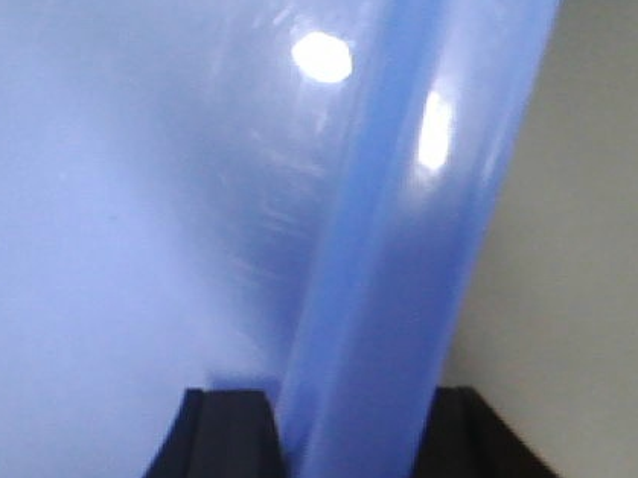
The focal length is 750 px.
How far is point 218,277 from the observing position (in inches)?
5.43

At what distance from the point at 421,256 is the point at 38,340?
79 mm

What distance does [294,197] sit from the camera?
0.133m

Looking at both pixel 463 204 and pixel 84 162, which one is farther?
pixel 84 162

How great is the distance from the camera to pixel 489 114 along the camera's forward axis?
101mm

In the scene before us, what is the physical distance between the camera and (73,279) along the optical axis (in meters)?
0.140

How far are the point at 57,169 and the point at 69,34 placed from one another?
0.024m

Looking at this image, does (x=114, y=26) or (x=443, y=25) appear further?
(x=114, y=26)

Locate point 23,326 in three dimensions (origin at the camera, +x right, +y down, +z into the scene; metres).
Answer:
(-0.055, 0.016, 0.142)

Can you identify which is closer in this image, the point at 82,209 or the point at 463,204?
the point at 463,204

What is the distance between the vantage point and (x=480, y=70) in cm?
9.9

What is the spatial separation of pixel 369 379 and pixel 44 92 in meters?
0.081

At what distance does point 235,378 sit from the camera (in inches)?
5.48

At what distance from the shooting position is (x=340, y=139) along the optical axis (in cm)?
13.0

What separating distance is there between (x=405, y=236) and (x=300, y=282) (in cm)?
3.8

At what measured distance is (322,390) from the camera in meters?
0.103

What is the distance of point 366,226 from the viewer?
11.2 centimetres

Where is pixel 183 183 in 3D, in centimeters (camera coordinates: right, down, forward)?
(-2.4, -1.0, 13.6)

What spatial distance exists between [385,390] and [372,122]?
48mm

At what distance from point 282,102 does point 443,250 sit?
44 millimetres

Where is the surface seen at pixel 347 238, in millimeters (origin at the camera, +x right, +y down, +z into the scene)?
(5, 0, 126)
